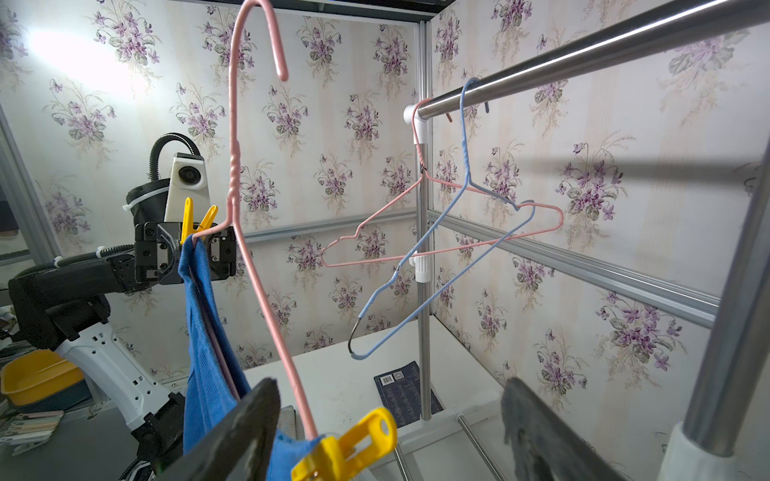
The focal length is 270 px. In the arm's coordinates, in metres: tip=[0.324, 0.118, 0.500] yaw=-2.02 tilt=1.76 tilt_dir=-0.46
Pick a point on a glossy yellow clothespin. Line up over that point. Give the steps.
Glossy yellow clothespin: at (327, 465)
Going straight down, the gripper lands at: (390, 415)
Gap right in the picture ≈ -0.022 m
Gap up in the picture ≈ -0.010 m
Picture right, in the arm's axes = (cos(yaw), sin(yaw)) = (cos(-2.02), sin(-2.02)) = (-0.434, -0.901)
Picture up, in the arm's axes = (-sin(yaw), cos(yaw)) = (0.901, -0.434)
Move = gap right × picture right + gap up × picture up = -0.022 × (-0.434, -0.901) + (-0.010) × (0.901, -0.434) = (0.001, 0.024) m
New position = tip + move = (0.324, 0.118) + (0.001, 0.024) = (0.325, 0.142) m
Length of the move = √(0.001² + 0.024²) = 0.024 m
Lined up to begin with (within 0.02 m)? 0.024 ≥ 0.02, so no
